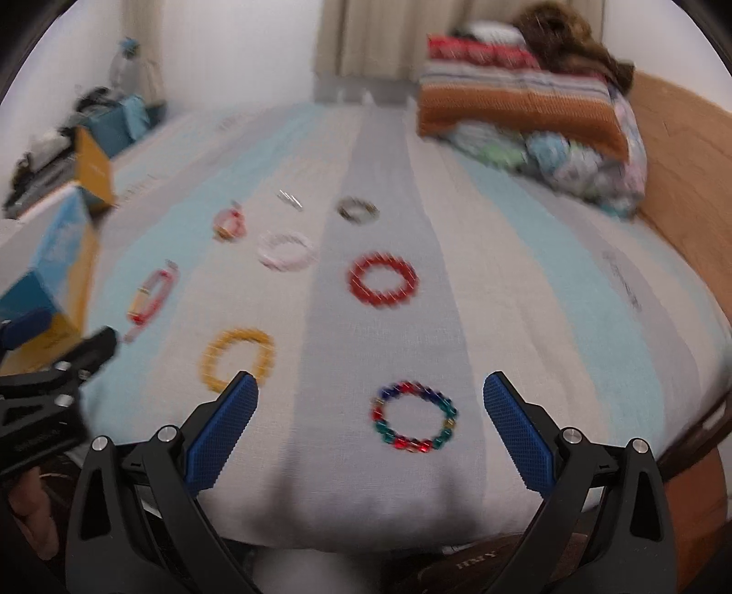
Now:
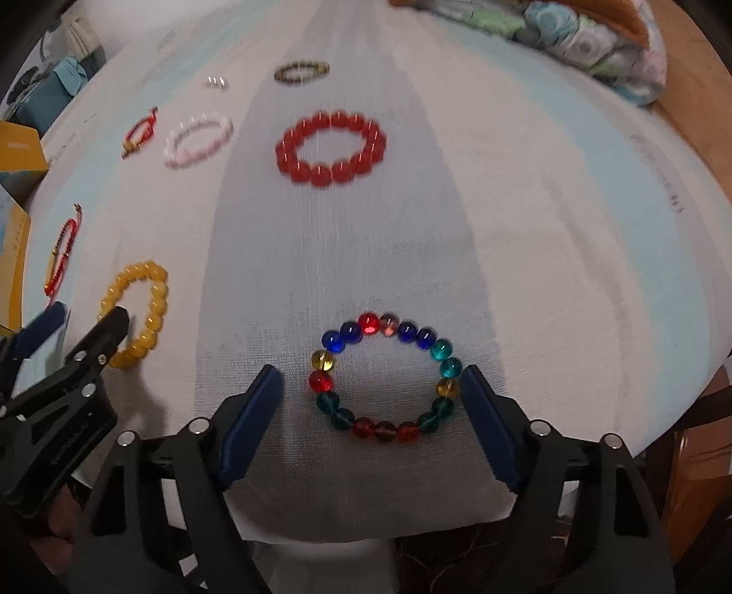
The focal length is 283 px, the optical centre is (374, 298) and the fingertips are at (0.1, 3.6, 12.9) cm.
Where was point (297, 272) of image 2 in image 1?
[364, 354]
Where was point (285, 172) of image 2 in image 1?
[353, 292]
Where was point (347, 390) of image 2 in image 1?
[392, 421]
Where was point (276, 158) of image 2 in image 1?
[347, 280]
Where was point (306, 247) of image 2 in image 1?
[369, 341]
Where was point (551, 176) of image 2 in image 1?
[526, 306]
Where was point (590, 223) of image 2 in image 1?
[552, 337]
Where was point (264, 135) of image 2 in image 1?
[338, 261]
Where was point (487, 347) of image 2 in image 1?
[473, 406]
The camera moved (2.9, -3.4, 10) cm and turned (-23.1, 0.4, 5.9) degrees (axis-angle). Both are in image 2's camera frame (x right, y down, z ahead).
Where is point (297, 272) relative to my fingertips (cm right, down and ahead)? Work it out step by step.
Same point in image 1: (364, 354)
Lens distortion: small
With the camera's turn undone = (364, 354) rotated by (23.1, -0.4, -5.9) degrees = (362, 239)
Parallax in x = 362 - 297 = 65 px
Pixels from centre = 362 - 374 = -12 px
Depth = (focal length × move right - pixels from centre × move ahead) / parallax = (283 × 2.9 - (-12) × 10) / 65 = (820.7 - (-120)) / 65 = 940.7 / 65 = 14.5 cm
Right of the camera = (x - centre x) × depth / focal length = (297 - 374) × 14.5 / 283 = -3.9 cm
Down from the camera = (y - centre y) × depth / focal length = (272 - 298) × 14.5 / 283 = -1.3 cm
Offset = (right, down, depth) - fingertips = (-3.9, -1.3, 14.5) - (0.1, 3.6, 12.9) = (-4.0, -4.9, 1.6) cm
Between the fingers? no
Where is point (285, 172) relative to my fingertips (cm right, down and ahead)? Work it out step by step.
Same point in image 1: (353, 292)
Lens distortion: too large to triangulate
Depth ≈ 16.0 cm
Right of the camera ≈ -5.6 cm
Down from the camera ≈ -8.0 cm
Offset = (right, down, depth) - fingertips = (-5.6, -8.0, 16.0) - (0.1, 3.6, 12.9) = (-5.7, -11.6, 3.1) cm
Between the fingers? no
